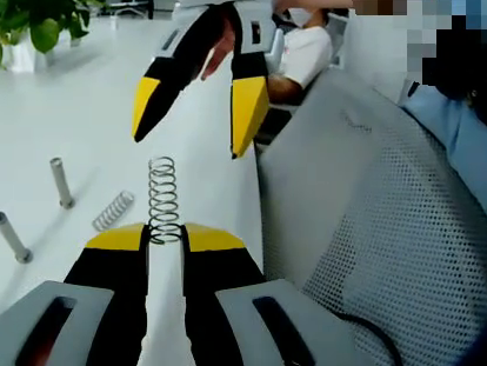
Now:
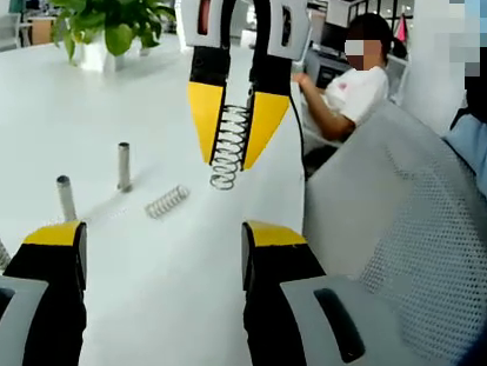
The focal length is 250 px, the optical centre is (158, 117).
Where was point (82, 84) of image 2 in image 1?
[15, 88]
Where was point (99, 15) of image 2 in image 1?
[23, 13]
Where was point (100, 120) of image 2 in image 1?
[35, 128]
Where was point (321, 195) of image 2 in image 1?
[277, 172]
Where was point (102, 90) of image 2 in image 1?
[35, 91]
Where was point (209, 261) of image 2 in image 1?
[167, 270]
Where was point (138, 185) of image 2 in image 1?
[80, 197]
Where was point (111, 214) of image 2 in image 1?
[59, 235]
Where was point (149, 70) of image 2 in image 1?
[81, 60]
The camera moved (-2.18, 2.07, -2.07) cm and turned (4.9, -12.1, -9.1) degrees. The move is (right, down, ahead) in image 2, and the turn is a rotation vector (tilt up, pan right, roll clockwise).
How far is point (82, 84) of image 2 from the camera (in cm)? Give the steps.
Same point in image 1: (15, 88)
Lens distortion: too large to triangulate
Depth by eye ≈ 59.9 cm
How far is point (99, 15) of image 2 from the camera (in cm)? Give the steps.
Same point in image 1: (23, 13)
Lens distortion: too large to triangulate
Depth by eye ≈ 59.1 cm
